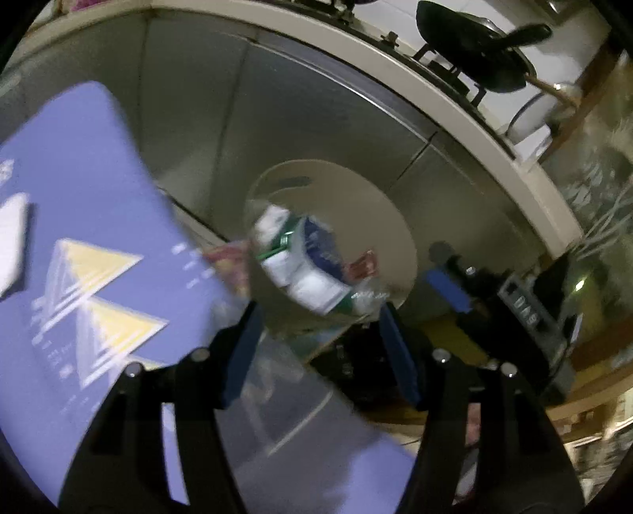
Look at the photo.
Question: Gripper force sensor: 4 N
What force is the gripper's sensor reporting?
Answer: 4 N

Question: Depth reading at the pale counter seen at (396, 79) in centimetres?
Answer: 28.2 cm

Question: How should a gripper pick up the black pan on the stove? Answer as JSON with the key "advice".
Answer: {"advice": "Grip it firmly by the handle, keep it level, and treat it as possibly hot."}

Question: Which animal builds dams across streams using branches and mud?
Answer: The beaver

Question: Please compute the straight-line distance between the pale counter seen at (396, 79) and the point seen at (362, 266). Give it in centimetres.
Answer: 28.5 cm

Question: between pixel (188, 295) and pixel (256, 198) which is further from camera
Answer: pixel (256, 198)

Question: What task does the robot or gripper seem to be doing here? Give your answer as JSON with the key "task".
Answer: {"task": "putting rubbish into a bin"}

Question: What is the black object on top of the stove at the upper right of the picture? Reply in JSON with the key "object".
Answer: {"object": "frying pan"}

